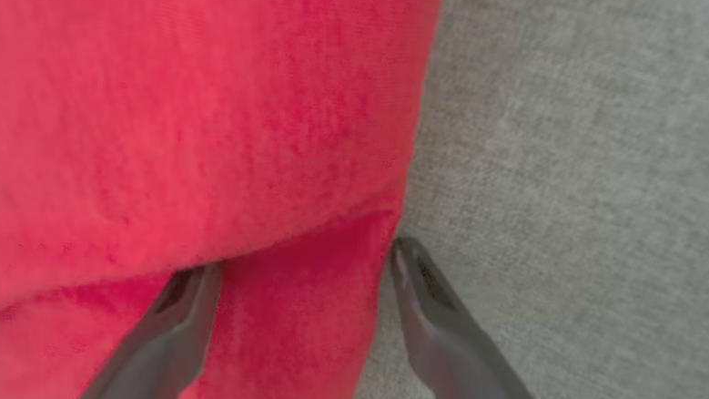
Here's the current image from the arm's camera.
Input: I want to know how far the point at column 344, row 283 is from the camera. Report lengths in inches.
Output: Estimated at 3.6 in.
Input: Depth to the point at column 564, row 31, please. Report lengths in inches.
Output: Its depth is about 3.1 in.
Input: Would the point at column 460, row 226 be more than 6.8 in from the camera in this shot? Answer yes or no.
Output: No.
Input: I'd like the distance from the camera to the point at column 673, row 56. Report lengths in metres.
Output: Depth: 0.076 m.
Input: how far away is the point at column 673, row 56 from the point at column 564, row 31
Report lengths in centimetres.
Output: Roughly 1.7 cm in a straight line.
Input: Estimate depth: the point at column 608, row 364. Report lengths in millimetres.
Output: It's about 88 mm away.
